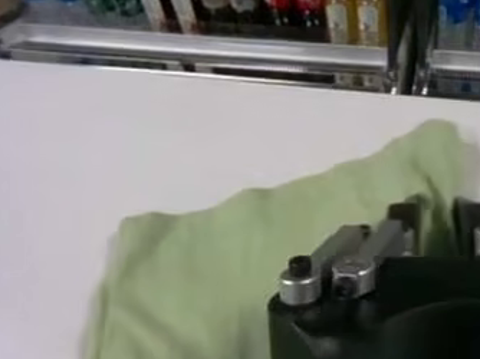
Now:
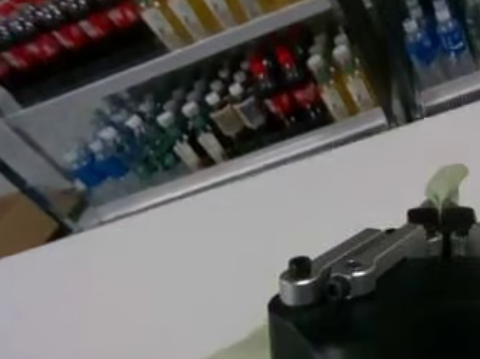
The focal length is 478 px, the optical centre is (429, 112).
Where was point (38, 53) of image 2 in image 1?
out of view
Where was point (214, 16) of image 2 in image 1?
out of view
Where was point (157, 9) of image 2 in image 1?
out of view
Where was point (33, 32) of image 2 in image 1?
out of view
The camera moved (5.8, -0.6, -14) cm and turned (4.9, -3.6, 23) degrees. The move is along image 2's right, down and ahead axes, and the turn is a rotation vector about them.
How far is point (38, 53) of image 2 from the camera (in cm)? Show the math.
In image 1: out of view, so can't triangulate
Depth by eye ≈ 112.3 cm
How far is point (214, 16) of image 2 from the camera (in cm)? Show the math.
In image 1: out of view, so can't triangulate
Depth by eye ≈ 111.4 cm
